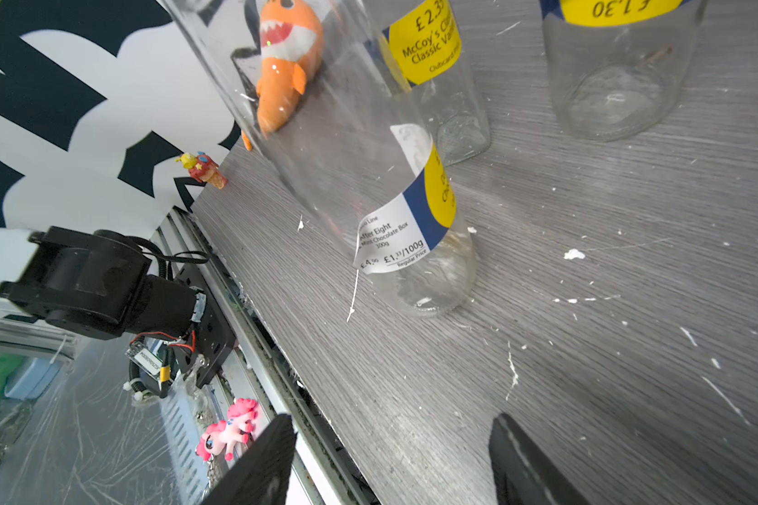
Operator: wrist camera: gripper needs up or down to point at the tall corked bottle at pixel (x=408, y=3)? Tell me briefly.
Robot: Up, in its own frame.
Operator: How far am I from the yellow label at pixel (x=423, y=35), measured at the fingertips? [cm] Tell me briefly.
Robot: 18.1 centimetres from the fingertips.
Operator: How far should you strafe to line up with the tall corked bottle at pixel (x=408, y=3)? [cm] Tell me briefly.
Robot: It's 0.4 centimetres to the right.
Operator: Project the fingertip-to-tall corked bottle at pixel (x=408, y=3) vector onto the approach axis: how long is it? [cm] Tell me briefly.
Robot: Around 13.2 centimetres to go.
